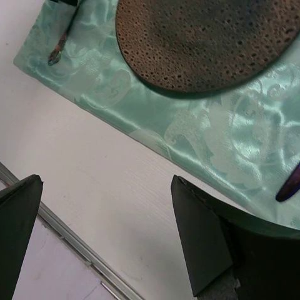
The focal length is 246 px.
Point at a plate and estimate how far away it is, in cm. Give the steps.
Pixel: (210, 37)
Edge pixels: (119, 46), (288, 46)
Size in the image = 288 - 119 = 169 px
True size ≈ 21.1 cm
Depth = focal length · true size / size in the image = 246 · 21.1 / 169 = 30.7 cm
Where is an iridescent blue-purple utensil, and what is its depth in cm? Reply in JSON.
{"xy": [297, 171], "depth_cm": 26.8}
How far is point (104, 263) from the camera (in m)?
0.371
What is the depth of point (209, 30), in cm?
31.7
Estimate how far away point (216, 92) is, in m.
0.311
